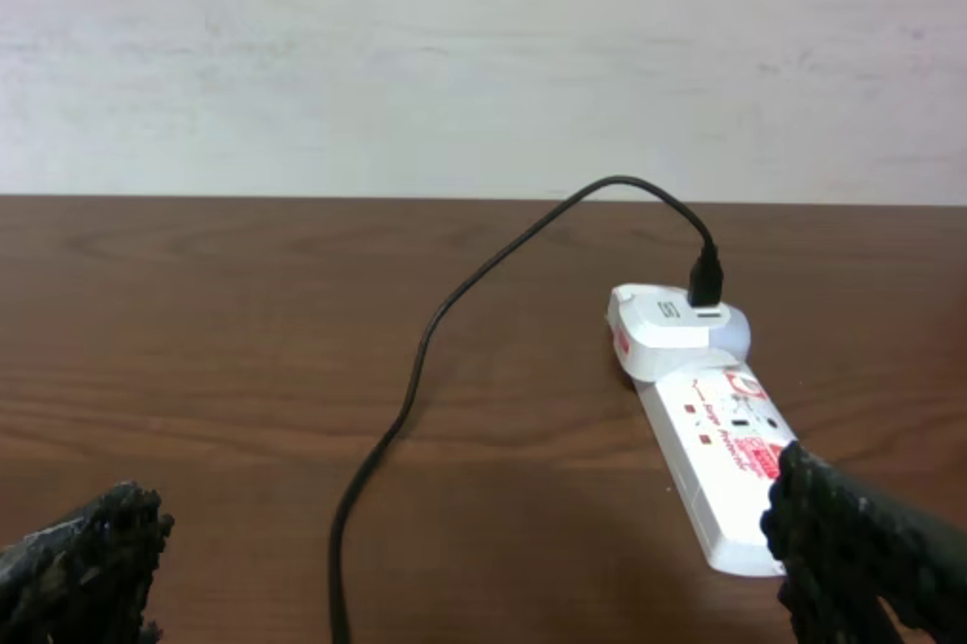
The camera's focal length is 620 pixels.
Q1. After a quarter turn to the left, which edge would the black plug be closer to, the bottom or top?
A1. top

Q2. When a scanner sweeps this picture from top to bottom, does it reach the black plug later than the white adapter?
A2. no

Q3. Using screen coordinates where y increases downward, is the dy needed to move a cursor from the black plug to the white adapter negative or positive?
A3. positive

